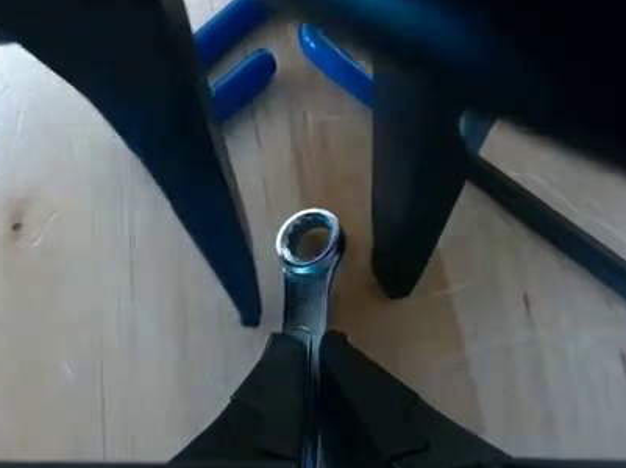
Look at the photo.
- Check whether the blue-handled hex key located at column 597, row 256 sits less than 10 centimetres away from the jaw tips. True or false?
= True.
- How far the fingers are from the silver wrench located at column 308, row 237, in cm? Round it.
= 3
